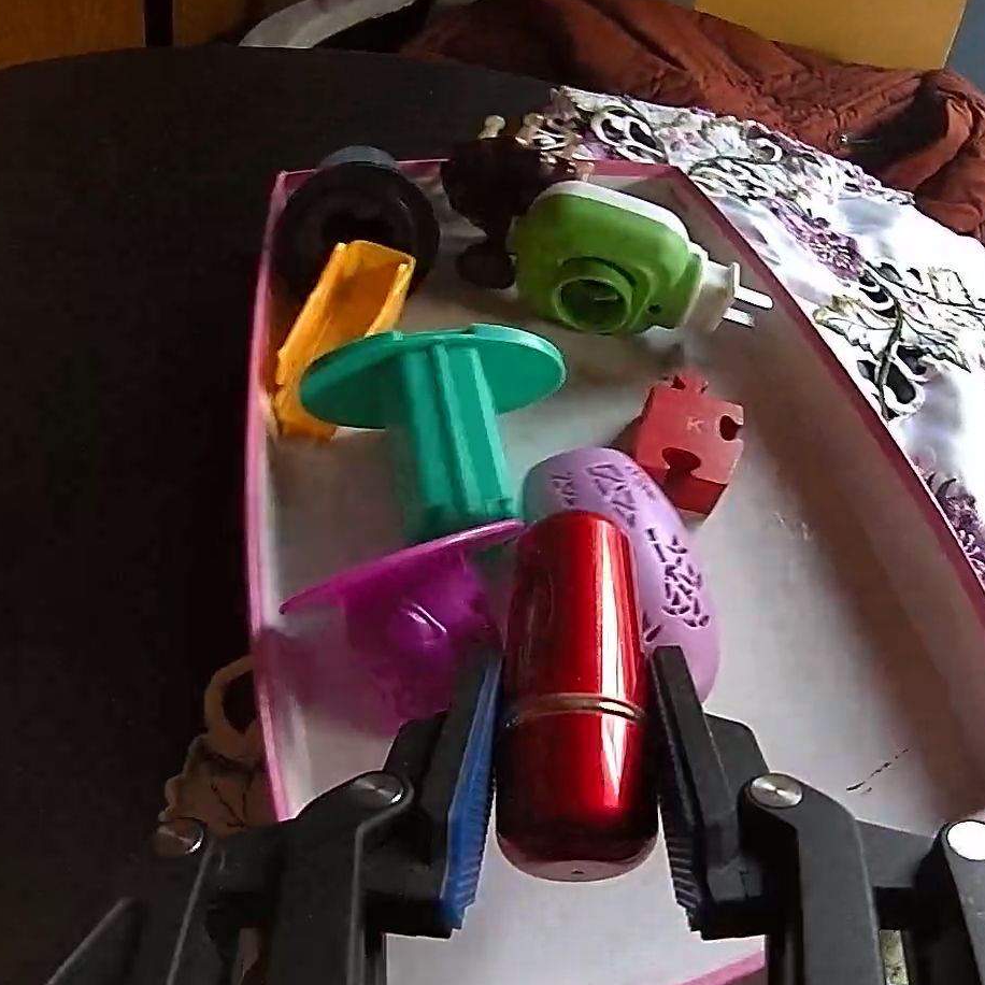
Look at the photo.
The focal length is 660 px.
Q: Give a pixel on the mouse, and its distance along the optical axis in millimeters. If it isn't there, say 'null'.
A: null
Q: Point to a pink tray. If it isn't there, say 'null'.
A: <822, 598>
Q: is there a red can here
Answer yes or no.
A: Yes
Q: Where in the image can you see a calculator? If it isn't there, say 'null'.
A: null
